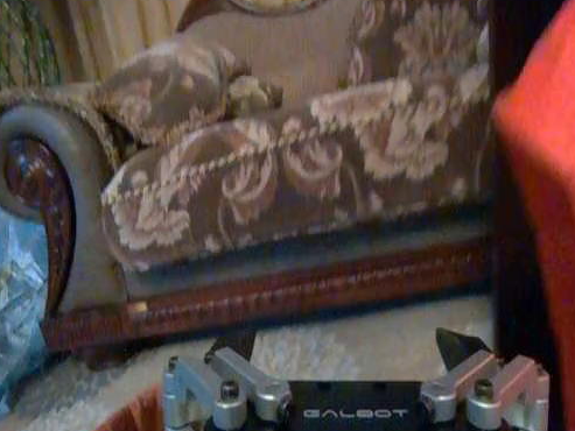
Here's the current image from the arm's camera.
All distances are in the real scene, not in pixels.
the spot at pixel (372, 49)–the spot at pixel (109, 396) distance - 119.1 centimetres
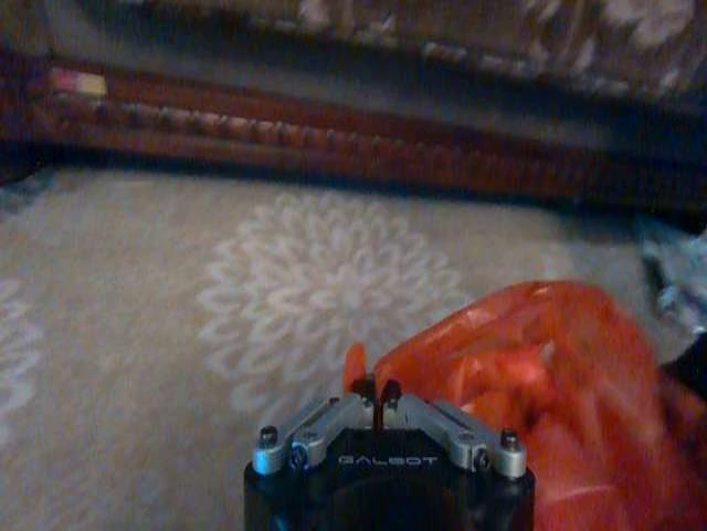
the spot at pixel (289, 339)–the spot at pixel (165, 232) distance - 24.1 centimetres
